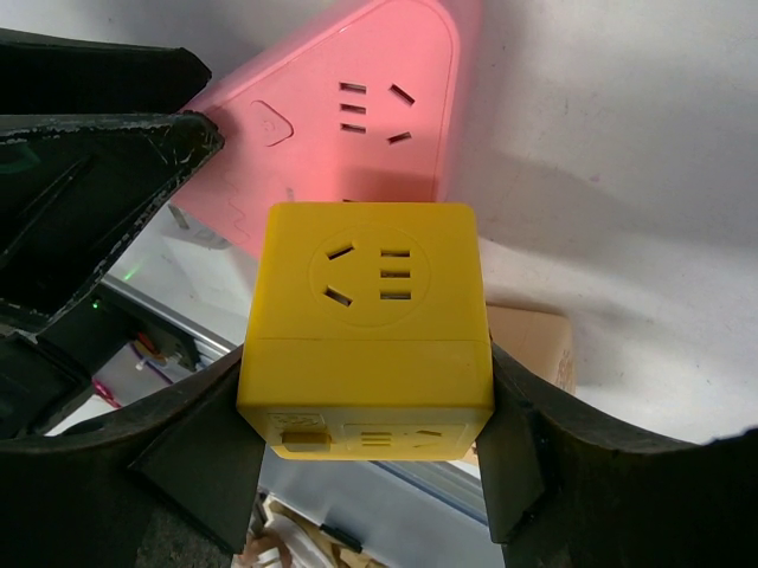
Operator: More than 2.5 cm wide: is that true of the yellow plug at 367,360? True or false?
Robot: true
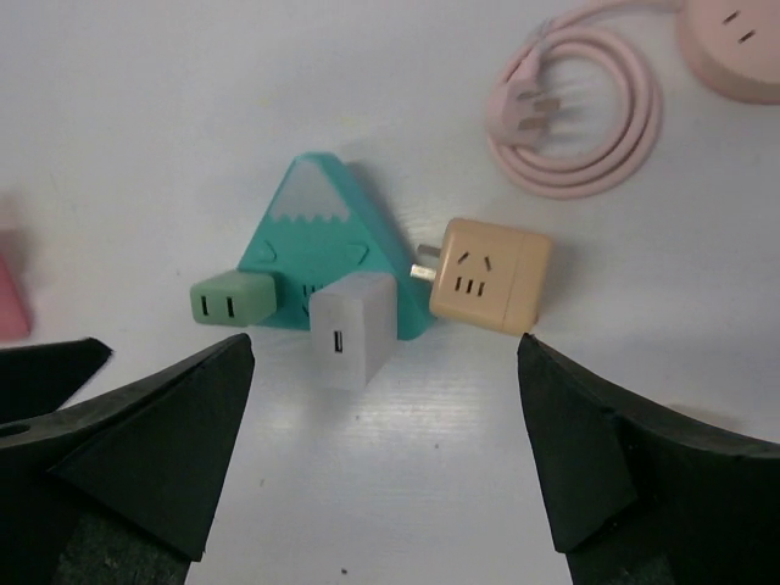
Operator: More than 10 cm wide: is that true of the small pale green square plug at 237,299? True or false?
Robot: false
